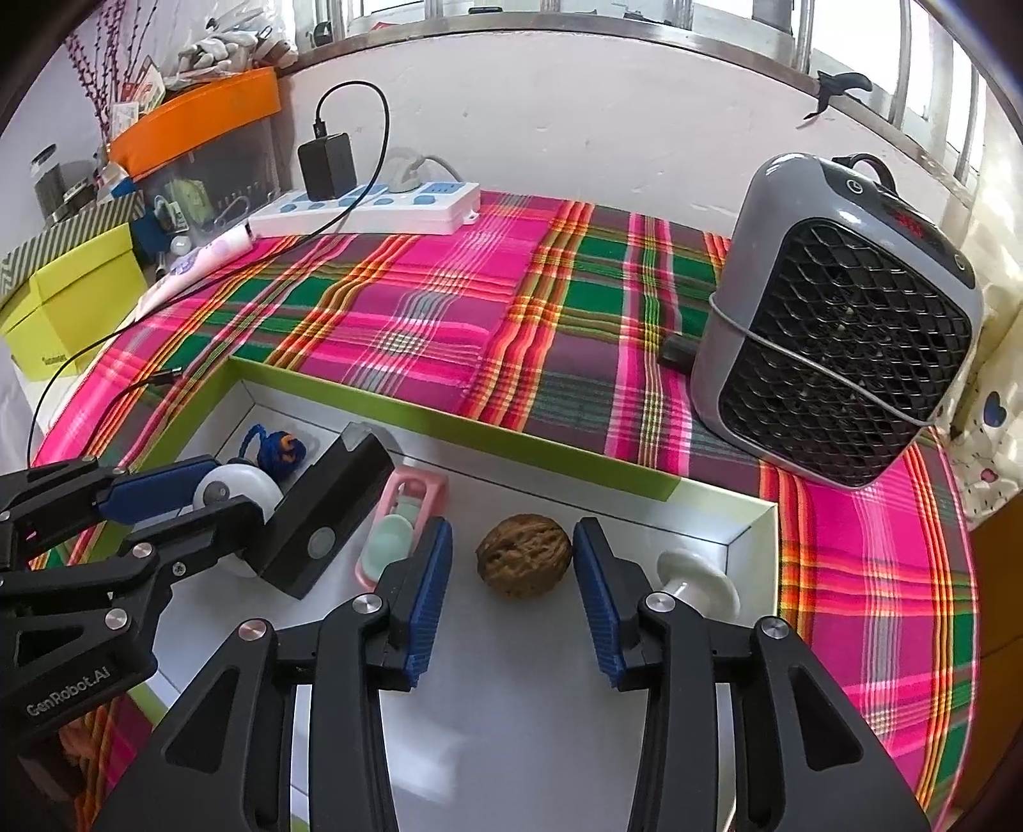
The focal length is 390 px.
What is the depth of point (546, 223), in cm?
30.8
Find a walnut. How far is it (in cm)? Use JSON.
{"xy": [523, 555], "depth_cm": 11.1}
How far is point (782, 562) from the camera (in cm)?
12.7
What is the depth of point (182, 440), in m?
0.134
